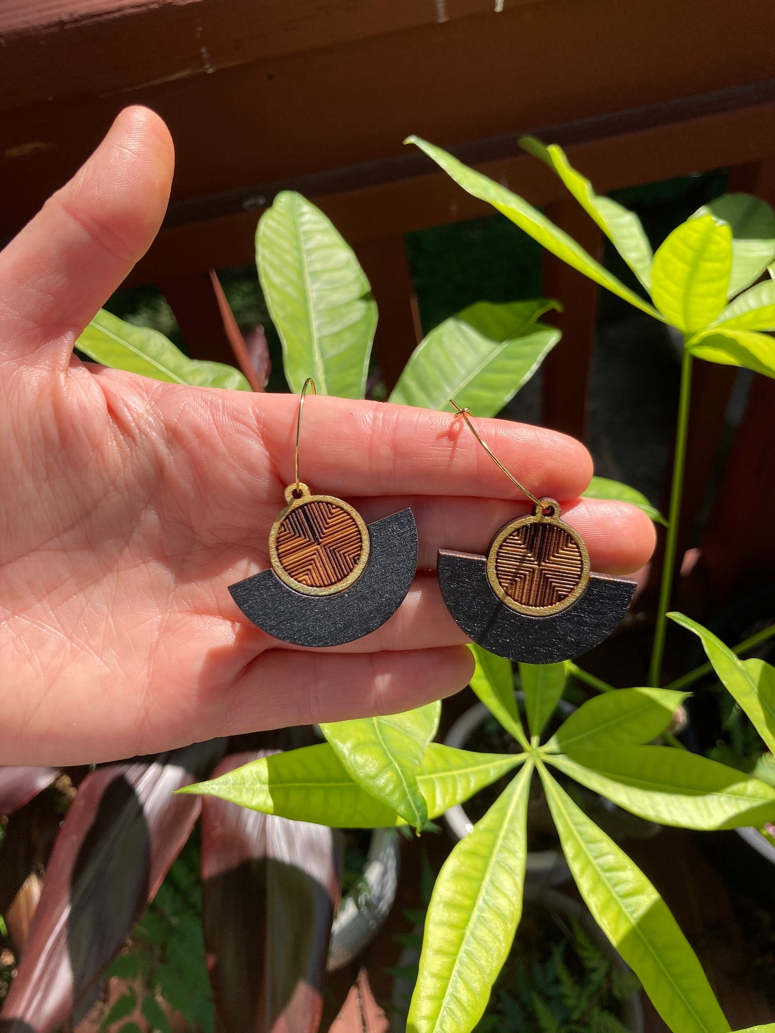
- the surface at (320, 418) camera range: 19.5 cm
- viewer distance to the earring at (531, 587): 19.9 cm
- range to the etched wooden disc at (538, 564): 19.7 cm
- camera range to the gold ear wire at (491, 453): 18.9 cm
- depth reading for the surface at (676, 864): 29.8 cm
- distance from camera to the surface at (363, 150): 23.0 cm
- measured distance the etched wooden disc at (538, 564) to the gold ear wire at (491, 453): 2.7 cm
